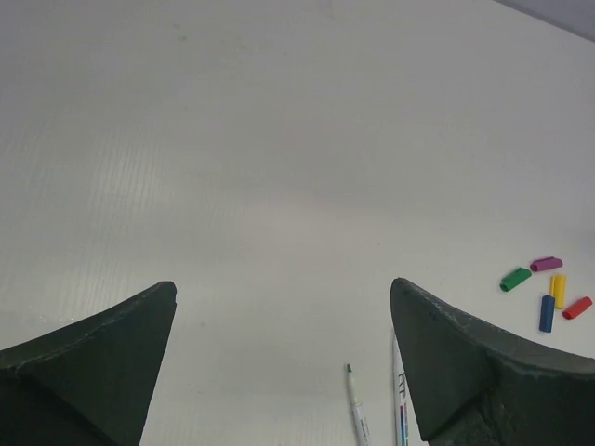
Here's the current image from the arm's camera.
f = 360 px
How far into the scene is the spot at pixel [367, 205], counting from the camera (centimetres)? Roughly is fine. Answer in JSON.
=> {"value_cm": 37}
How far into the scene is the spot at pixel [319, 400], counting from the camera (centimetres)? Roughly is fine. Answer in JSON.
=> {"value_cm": 32}
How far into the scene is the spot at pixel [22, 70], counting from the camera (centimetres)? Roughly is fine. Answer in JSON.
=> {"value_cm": 30}
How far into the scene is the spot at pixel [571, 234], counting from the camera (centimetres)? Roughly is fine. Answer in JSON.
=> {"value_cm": 46}
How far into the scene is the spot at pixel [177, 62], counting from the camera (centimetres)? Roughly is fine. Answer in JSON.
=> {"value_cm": 34}
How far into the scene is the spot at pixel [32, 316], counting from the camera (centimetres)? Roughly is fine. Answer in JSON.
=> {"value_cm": 26}
